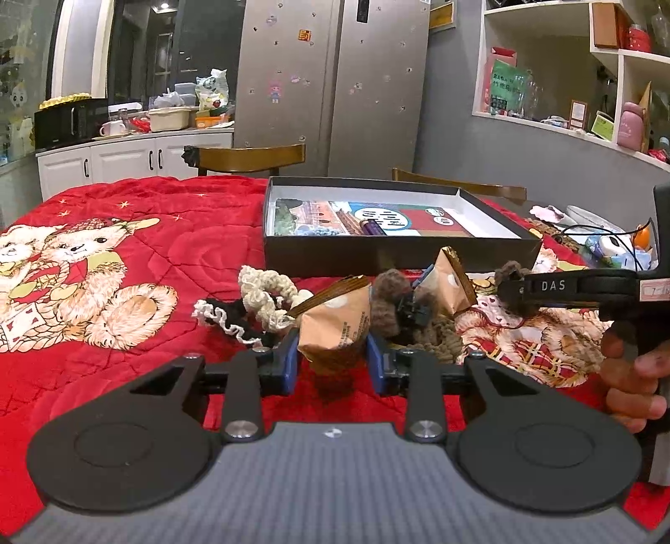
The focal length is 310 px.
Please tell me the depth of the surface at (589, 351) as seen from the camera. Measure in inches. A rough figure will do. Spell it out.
Eight inches

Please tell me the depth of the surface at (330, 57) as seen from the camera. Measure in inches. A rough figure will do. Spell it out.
Forty-nine inches

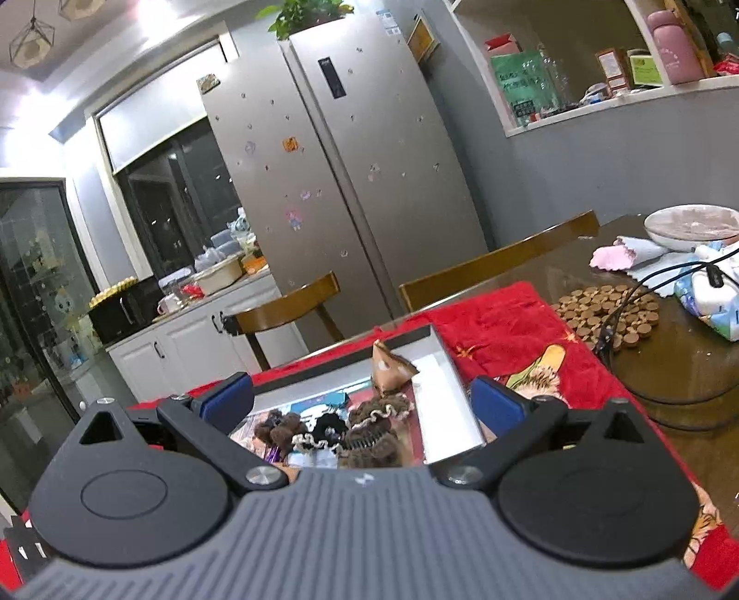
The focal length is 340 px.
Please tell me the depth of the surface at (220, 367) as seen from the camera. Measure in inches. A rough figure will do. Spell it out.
Seventy-five inches

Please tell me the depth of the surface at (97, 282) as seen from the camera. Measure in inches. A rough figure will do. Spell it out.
Seventy-nine inches

